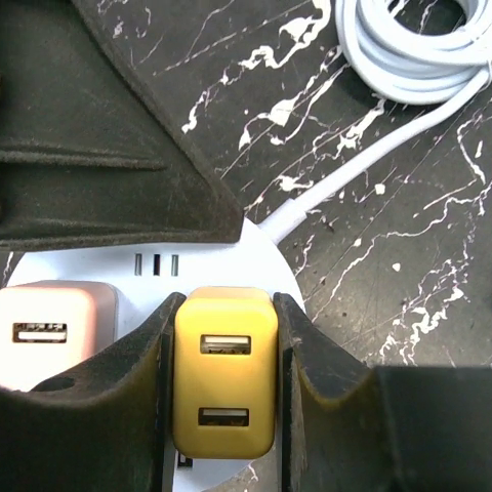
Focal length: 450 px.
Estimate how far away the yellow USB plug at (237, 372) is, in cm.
11.1
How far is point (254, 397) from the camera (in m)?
0.109
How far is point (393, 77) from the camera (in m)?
0.256
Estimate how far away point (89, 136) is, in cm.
11.8
